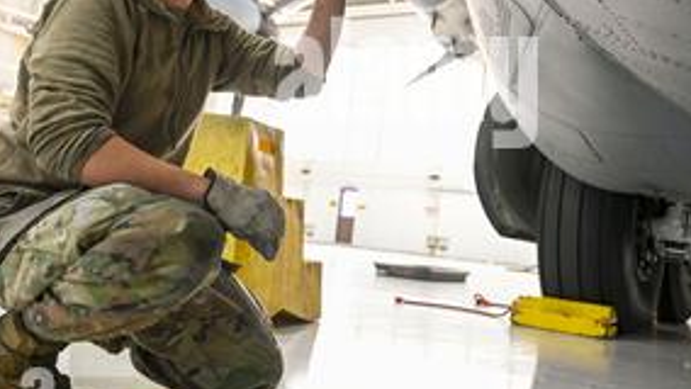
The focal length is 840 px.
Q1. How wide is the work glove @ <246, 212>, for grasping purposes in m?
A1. 0.10 meters

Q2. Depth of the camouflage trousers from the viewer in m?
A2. 1.55 meters

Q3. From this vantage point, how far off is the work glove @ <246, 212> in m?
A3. 1.62 meters

